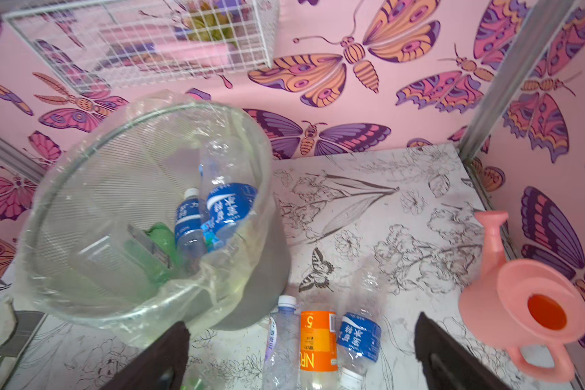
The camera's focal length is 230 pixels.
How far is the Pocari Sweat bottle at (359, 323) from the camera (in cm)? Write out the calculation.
Physical span ≈ 5.7 cm
Opposite edges: (342, 322), (379, 326)
Apparent span = √((379 − 342)² + (326 − 322)²) = 37 px
Depth = focal length × physical span ÷ apparent span = 230 × 5.7 ÷ 37 = 35.4 cm
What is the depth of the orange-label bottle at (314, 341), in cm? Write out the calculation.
Physical span ≈ 5.4 cm
Opposite edges: (301, 341), (336, 341)
Apparent span = 336 − 301 = 35 px
Depth = focal length × physical span ÷ apparent span = 230 × 5.4 ÷ 35 = 35.5 cm
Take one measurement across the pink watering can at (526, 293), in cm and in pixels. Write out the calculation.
Physical span ≈ 14.5 cm
Opposite edges: (477, 338), (554, 269)
Apparent span = √((554 − 477)² + (338 − 269)²) = 103 px
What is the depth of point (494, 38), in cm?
41.8
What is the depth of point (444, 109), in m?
0.53
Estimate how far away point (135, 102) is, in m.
0.31
